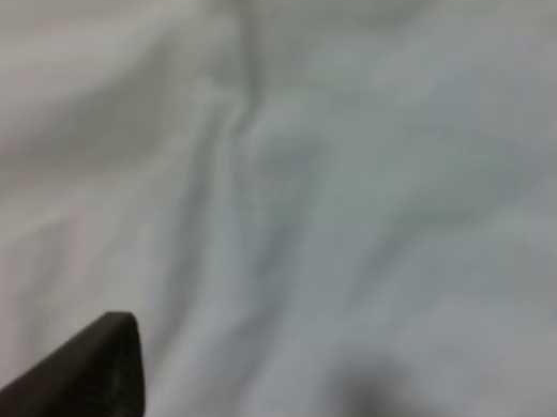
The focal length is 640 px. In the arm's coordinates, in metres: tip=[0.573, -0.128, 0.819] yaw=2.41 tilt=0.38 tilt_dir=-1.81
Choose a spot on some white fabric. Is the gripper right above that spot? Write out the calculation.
White fabric: at (453, 175)
Spot straight below the gripper: (405, 273)
Gap right in the image: about 0.016 m
Gap up in the image: about 0.030 m
Image right, in the arm's axes = (cos(yaw), sin(yaw)) = (cos(2.41), sin(2.41)) = (-0.744, 0.668)
Image up, in the arm's axes = (-sin(yaw), cos(yaw)) = (-0.668, -0.744)
Move = gap right * image right + gap up * image up = 0.016 * (-0.744, 0.668) + 0.030 * (-0.668, -0.744) = (-0.032, -0.012) m
New position = tip + move = (0.573, -0.128) + (-0.032, -0.012) = (0.541, -0.140) m
Distance to move = sqrt((-0.032)^2 + (-0.012)^2) = 0.034 m
Lined up (within 0.02 m)? 0.034 >= 0.02, so no
